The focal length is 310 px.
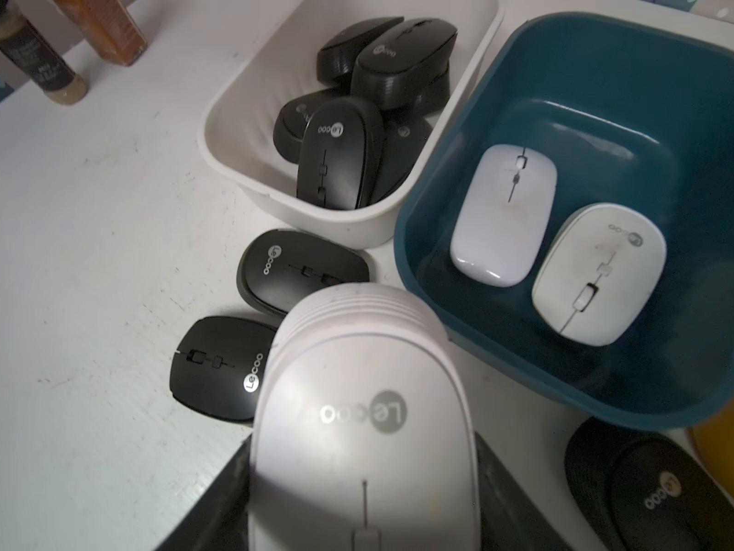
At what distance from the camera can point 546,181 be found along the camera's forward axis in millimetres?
223

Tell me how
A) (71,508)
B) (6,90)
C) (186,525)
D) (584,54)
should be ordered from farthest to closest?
(6,90) > (584,54) > (71,508) > (186,525)

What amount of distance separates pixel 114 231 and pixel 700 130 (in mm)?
463

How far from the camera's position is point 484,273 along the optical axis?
206mm

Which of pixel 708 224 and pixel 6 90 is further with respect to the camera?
pixel 6 90

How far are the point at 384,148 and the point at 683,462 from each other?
241mm

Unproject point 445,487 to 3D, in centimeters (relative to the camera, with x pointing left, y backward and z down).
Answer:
(-1.9, -7.4, 4.7)

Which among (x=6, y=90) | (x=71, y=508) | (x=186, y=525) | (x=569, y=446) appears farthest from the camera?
(x=6, y=90)

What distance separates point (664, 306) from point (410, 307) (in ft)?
0.638

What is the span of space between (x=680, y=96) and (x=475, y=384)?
238 millimetres

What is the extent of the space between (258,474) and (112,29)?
452 millimetres

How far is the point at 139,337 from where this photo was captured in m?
0.231

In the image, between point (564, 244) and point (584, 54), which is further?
point (584, 54)

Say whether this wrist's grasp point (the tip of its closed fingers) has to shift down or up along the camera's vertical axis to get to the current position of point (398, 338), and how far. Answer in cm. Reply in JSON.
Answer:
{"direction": "up", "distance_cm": 3.5}

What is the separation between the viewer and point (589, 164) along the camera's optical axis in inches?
9.77

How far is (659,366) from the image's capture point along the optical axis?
0.169 meters

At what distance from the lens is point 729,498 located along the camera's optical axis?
167 mm

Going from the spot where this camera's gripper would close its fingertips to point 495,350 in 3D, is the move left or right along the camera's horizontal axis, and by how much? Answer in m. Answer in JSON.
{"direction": "right", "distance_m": 0.059}

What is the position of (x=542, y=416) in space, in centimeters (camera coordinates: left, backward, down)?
(-10.7, -19.0, 8.0)

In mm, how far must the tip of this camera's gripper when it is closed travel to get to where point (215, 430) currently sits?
154

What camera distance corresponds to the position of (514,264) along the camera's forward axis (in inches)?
8.01

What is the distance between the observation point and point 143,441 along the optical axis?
205 mm

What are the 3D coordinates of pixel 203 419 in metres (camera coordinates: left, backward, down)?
(0.110, -0.207, 0.090)

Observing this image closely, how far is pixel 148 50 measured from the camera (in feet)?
1.182

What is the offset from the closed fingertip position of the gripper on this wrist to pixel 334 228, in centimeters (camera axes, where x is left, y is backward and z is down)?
(2.1, -10.7, -7.8)

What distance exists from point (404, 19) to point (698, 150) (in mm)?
262

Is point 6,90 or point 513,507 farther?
point 6,90
